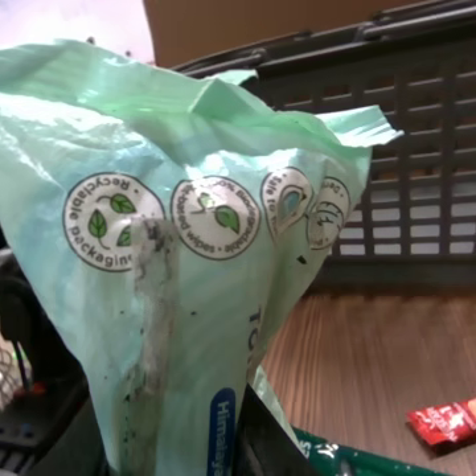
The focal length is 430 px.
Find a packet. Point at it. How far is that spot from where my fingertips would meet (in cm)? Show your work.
Where the fingertips would meet: at (177, 394), depth ~ 9.5 cm
Packet: at (175, 193), depth ~ 6.7 cm
Forward = object depth - fingertip depth = 6.7 - 9.5 = -2.8 cm
Right of the fingertips ~ 0.0 cm
Down from the fingertips ~ -4.2 cm
Straight-line distance = sqrt(forward**2 + right**2 + down**2) = sqrt((-2.8)**2 + 0.0**2 + (-4.2)**2) = 5.0 cm
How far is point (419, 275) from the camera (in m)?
0.480
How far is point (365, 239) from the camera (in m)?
0.475
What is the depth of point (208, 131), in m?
0.081
